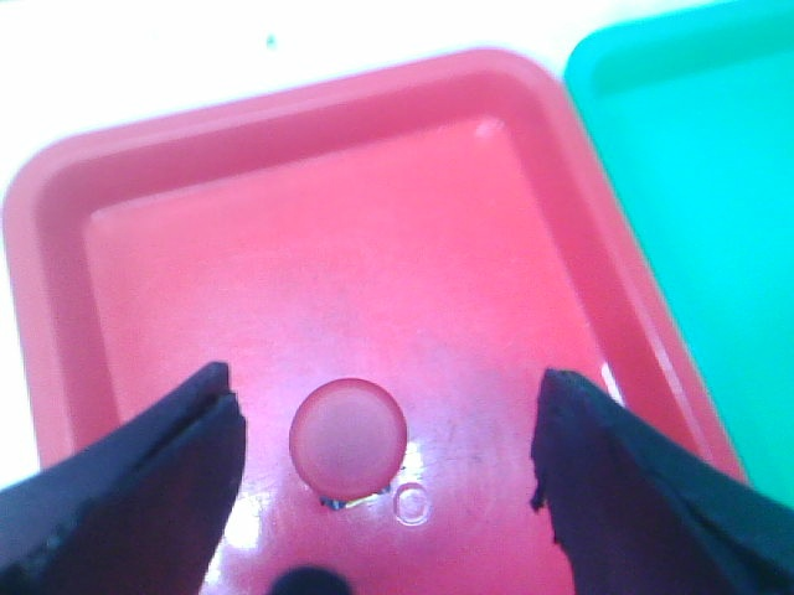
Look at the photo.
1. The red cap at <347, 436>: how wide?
approx. 3.7 centimeters
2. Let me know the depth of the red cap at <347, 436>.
approx. 19.3 centimeters
